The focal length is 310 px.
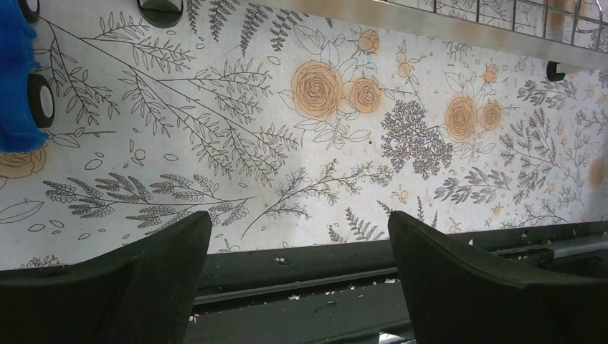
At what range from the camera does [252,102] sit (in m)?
0.198

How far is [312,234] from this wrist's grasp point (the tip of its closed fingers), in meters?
0.084

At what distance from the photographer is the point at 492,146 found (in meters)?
0.300

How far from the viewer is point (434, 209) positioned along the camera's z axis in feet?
0.910

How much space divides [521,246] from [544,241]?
0.044m

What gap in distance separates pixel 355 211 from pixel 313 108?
86 mm

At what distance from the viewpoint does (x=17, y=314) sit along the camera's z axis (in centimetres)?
5.0

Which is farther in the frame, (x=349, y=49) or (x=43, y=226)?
(x=349, y=49)

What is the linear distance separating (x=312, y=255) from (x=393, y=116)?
5.00 inches

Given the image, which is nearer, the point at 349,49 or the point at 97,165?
the point at 97,165

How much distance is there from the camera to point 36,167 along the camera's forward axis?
0.157 m

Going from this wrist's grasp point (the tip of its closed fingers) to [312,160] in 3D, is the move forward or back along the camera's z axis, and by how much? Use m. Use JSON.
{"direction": "forward", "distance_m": 0.072}

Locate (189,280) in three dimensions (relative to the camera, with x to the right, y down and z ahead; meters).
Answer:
(-0.045, 0.041, 0.120)

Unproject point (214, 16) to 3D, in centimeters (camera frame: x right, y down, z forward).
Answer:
(-5.5, -9.5, 18.3)

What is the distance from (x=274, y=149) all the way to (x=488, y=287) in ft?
0.519

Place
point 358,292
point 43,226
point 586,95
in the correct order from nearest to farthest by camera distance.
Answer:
point 43,226
point 358,292
point 586,95

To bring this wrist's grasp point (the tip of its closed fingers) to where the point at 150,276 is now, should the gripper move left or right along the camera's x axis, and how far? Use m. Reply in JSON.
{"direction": "left", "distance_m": 0.043}

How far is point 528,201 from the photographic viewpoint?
1.101ft

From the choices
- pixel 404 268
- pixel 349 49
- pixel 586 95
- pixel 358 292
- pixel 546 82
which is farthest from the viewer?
pixel 586 95

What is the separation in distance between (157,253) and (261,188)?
4.60 inches

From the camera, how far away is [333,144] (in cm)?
22.7

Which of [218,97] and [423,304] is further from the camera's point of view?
[218,97]

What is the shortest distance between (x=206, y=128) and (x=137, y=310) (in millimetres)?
126

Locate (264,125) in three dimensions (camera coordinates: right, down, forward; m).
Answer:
(-0.027, -0.033, 0.204)

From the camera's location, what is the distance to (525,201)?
0.333m

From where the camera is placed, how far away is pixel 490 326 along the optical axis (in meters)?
0.069

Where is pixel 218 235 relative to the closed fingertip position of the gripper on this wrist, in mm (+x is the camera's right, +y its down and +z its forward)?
(-54, 20, 50)
